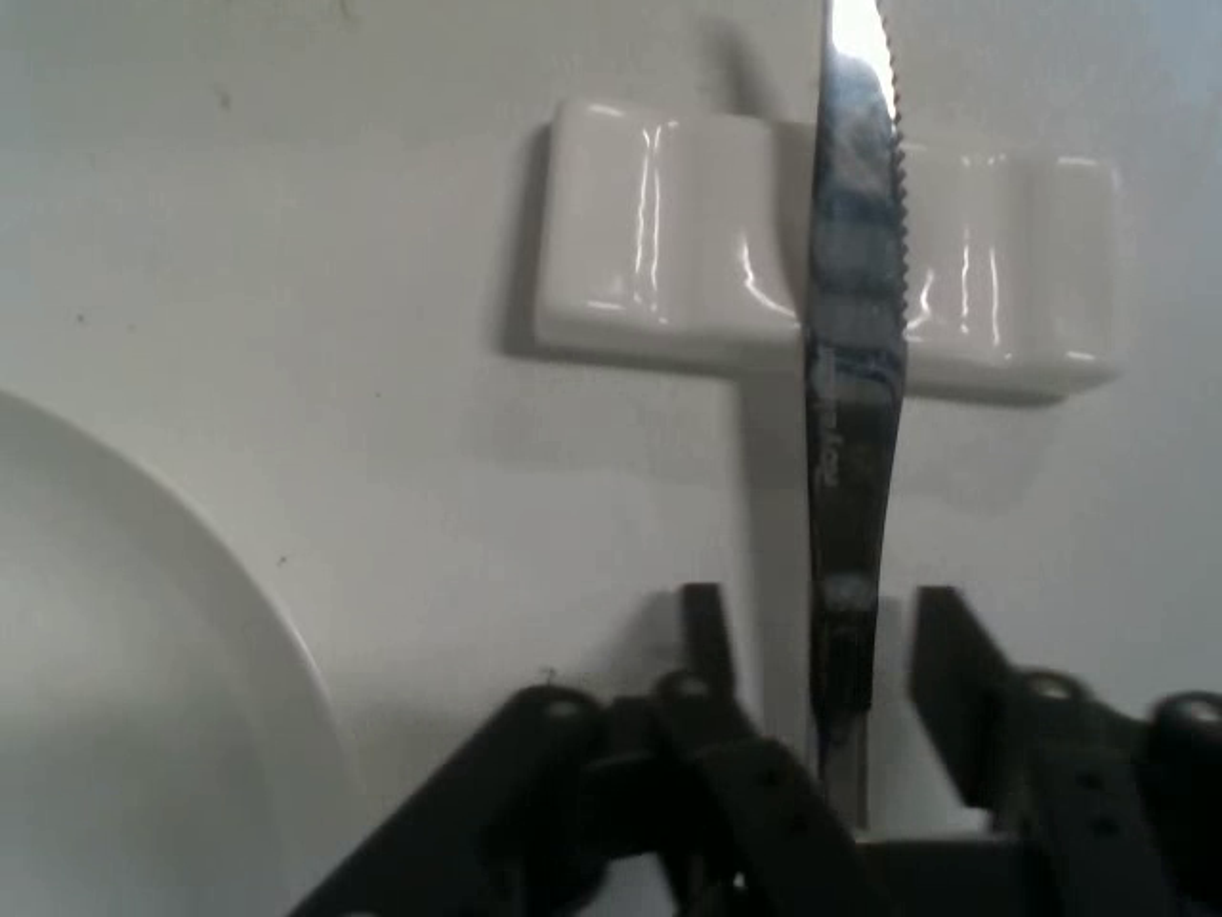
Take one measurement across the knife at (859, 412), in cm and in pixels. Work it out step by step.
True size ≈ 1.6 cm
Endpoints: (806, 412), (898, 412)
Apparent size = 898 - 806 = 92 px
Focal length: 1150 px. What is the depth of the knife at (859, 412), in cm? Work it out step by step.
Depth = focal length × true size / apparent size = 1150 × 1.6 / 92 = 20.0 cm
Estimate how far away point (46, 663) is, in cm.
19.5
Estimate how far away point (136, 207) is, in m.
0.21
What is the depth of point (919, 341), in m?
0.20
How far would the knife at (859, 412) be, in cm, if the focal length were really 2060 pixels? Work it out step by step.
Depth = focal length × true size / apparent size = 2060 × 1.6 / 92 = 35.8 cm
